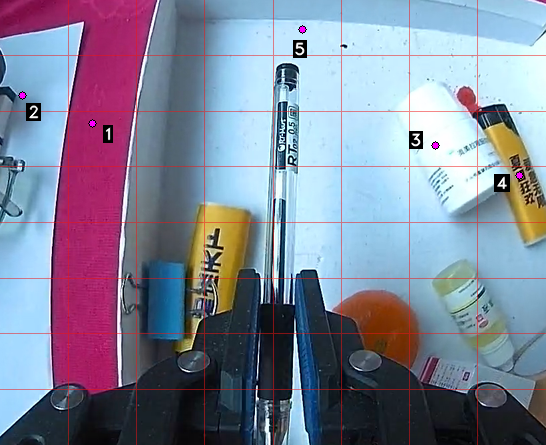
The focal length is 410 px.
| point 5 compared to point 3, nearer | Point 3. |
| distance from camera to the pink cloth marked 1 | 7.7 in. |
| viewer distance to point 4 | 7.5 in. |
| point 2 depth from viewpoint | 7.8 in. |
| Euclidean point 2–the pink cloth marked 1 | 2.2 in. |
